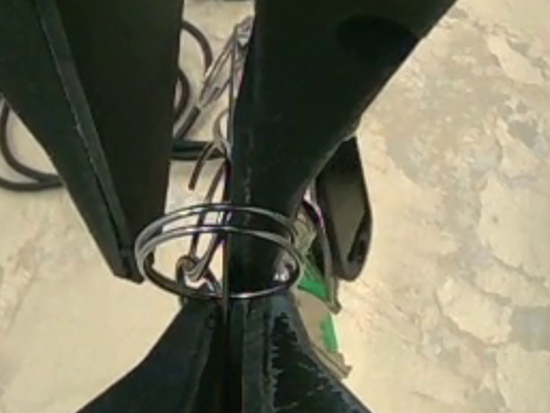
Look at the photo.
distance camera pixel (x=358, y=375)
44.3cm.
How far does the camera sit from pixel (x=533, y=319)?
44.4cm.
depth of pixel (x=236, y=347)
12.5cm.
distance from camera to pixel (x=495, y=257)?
47.0cm.
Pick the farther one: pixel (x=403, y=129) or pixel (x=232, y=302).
Pixel (x=403, y=129).
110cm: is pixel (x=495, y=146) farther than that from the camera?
No.
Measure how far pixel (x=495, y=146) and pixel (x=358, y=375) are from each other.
15.9cm.
